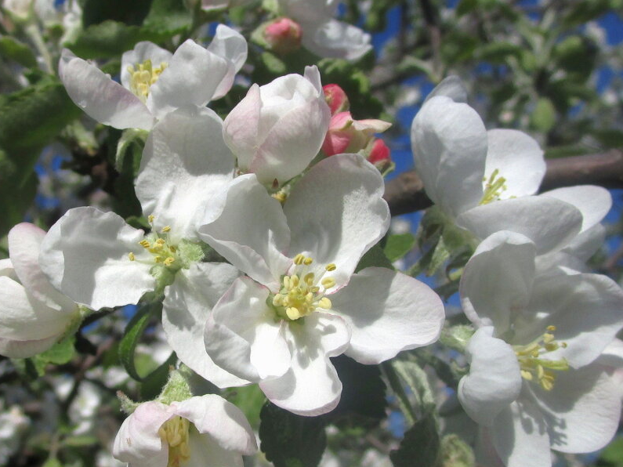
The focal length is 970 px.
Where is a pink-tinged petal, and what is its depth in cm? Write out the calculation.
Position in the image: (338, 214)
Edges: (331, 276), (352, 153)
Apparent span = √((352 - 331)² + (276 - 153)²) = 125 px
Physical span ≈ 2.0 cm
Distance from the camera = focal length × physical span / apparent span = 970 × 2.0 / 125 = 15.5 cm
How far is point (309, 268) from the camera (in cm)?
16.0
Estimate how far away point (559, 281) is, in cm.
16.3
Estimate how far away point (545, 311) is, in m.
0.167
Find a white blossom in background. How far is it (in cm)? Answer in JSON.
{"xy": [541, 362], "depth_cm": 16.7}
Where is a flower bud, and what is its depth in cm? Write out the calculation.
Position in the image: (279, 127)
Edges: (245, 171), (318, 72)
Apparent span = √((318 - 245)² + (171 - 72)²) = 123 px
Physical span ≈ 1.9 cm
Distance from the camera = focal length × physical span / apparent span = 970 × 1.9 / 123 = 15.0 cm
